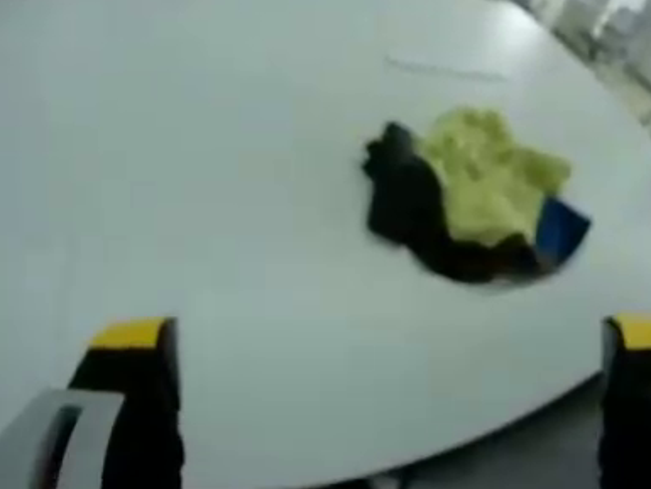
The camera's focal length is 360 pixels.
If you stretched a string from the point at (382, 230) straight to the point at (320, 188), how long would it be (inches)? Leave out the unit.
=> 3.4
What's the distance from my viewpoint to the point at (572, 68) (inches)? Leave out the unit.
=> 30.1
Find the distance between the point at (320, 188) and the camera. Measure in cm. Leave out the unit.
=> 39.9
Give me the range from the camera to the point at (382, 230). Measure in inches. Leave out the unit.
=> 14.4
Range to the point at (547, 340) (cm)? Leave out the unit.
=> 32.4
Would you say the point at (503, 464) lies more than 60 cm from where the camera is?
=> No.
